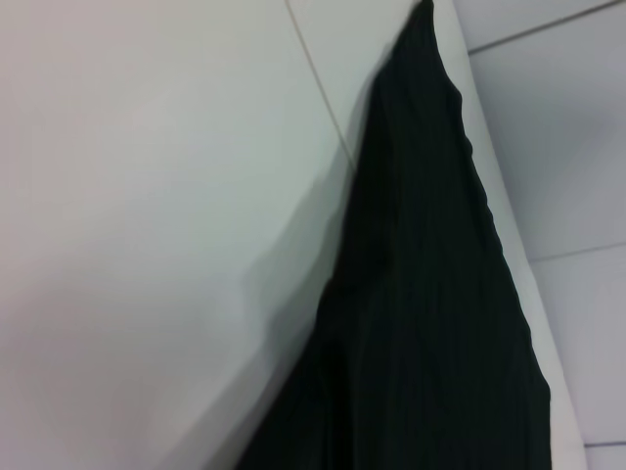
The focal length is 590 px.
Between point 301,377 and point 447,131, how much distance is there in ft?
1.270

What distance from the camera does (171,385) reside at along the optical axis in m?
0.158

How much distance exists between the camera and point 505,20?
31.38 inches

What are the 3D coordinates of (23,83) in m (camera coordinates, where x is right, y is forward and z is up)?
(-0.064, 0.137, 0.035)

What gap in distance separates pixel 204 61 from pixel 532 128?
74.9 cm

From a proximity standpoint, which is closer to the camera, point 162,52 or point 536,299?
point 162,52

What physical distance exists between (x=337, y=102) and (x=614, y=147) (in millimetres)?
673

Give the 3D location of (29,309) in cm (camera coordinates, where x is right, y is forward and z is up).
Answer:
(-5.7, 12.5, -1.5)

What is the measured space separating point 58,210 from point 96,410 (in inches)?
1.82

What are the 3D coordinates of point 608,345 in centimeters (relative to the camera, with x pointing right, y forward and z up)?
(49.8, 99.0, -17.5)

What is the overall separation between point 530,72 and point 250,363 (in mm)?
756

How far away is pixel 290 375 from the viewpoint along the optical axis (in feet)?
0.702

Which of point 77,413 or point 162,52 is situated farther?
point 162,52

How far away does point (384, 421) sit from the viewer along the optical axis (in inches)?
9.94

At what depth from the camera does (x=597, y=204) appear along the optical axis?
35.20 inches

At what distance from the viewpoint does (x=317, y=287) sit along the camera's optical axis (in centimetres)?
25.2

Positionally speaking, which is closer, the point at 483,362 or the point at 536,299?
the point at 483,362

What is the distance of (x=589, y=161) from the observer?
86.4 centimetres

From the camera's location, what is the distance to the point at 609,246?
921 mm

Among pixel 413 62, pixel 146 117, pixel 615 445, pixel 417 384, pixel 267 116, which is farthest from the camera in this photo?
pixel 615 445

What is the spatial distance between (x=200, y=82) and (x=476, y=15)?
699 mm

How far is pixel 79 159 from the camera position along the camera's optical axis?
5.77 inches

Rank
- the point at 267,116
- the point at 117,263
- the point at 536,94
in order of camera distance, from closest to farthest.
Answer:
1. the point at 117,263
2. the point at 267,116
3. the point at 536,94
